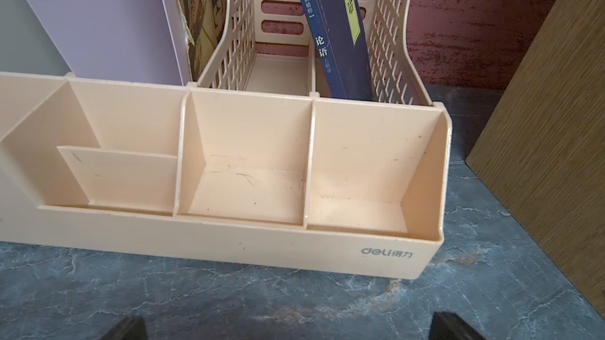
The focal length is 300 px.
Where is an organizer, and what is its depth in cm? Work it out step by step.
Location: (236, 237)
Opposite edges: (148, 254), (163, 85)
Size in pixels = sqrt((163 - 148)^2 + (254 - 85)^2) = 170 px
Real size ≈ 10.6 cm
Distance = focal length * real size / size in pixels = 300 * 10.6 / 170 = 18.7 cm
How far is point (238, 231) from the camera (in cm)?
18.0
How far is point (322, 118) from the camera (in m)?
0.194
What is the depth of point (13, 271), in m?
0.201
